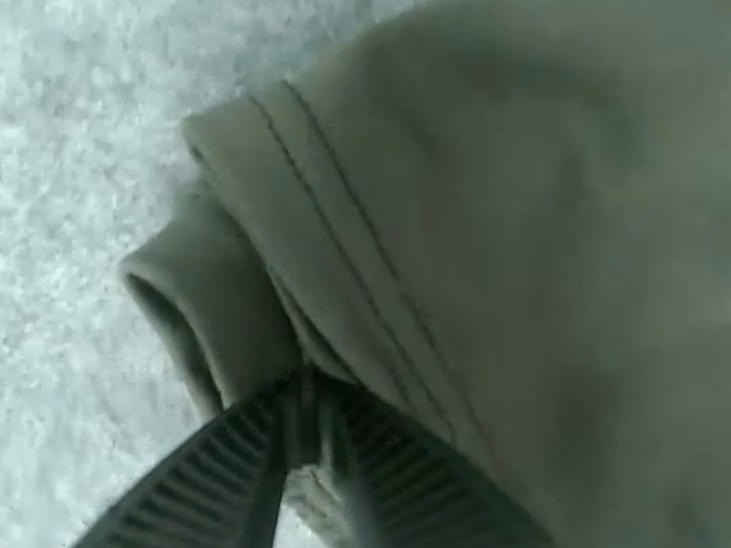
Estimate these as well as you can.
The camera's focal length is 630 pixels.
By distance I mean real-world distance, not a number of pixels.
(1) How far is the spot at [22, 317] to the spot at [511, 219]?
Solution: ~11.5 cm
(2) how far between the olive shirt at [538, 224] and the spot at [568, 67]
Solution: ~3.1 cm
(3) Please report the distance between the lens and the spot at [542, 287].
Solution: ~13.6 cm
(4) What's the 3D distance the spot at [542, 287] to the spot at [141, 84]?
Solution: ~9.8 cm
(5) Could you estimate how far the olive shirt at [538, 224] is from the camera?
Solution: ~13.2 cm
